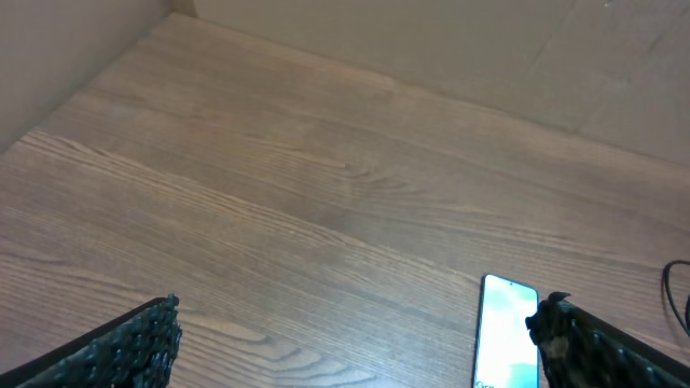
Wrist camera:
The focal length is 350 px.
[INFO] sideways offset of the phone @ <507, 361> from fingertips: Right by 7.8 in
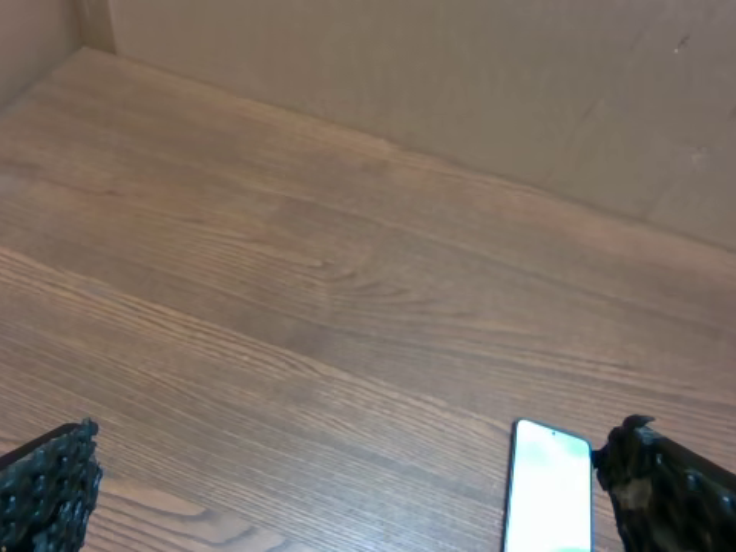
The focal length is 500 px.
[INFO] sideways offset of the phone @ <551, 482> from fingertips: Right by 7.9 in
